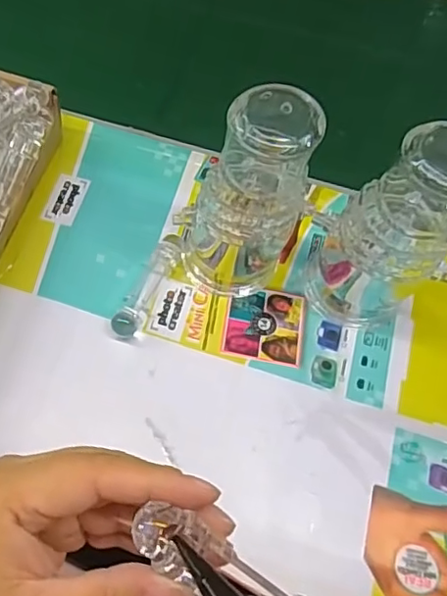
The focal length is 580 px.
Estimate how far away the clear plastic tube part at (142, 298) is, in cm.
46.0
